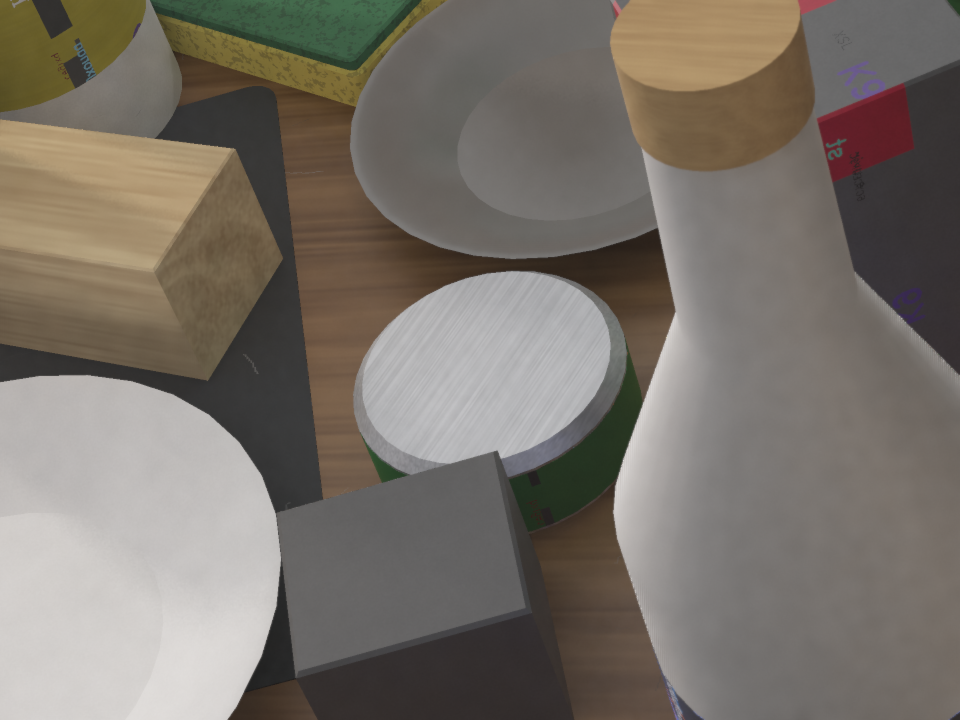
Straight-line distance, the plate at (504, 132) to the point at (244, 453): 17 cm.
Measured in 3D, the distance from the block at (422, 601) to the can at (504, 389) is 10 cm.
In this image, the depth of the can at (504, 389) is roughly 69 cm.
The plate at (504, 132) appears at a camera distance of 82 cm.
Seen from the camera, the point at (118, 527) lies further off than the block at (422, 601) by about 12 cm.
From the lens, the point at (572, 393) is about 68 cm away.
